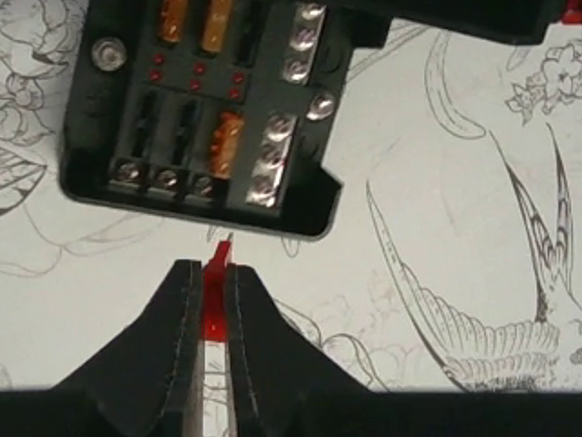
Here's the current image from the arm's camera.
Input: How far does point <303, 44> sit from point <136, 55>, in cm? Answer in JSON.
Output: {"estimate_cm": 5.0}
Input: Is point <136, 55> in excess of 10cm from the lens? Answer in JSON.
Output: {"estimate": true}
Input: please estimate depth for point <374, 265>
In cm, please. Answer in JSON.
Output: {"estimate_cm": 28.4}
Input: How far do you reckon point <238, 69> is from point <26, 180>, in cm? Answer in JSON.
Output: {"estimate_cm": 8.1}
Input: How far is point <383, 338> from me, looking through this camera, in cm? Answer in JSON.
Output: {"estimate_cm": 29.8}
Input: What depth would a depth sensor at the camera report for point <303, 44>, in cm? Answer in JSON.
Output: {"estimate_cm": 21.3}
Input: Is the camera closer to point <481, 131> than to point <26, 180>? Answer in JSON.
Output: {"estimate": false}
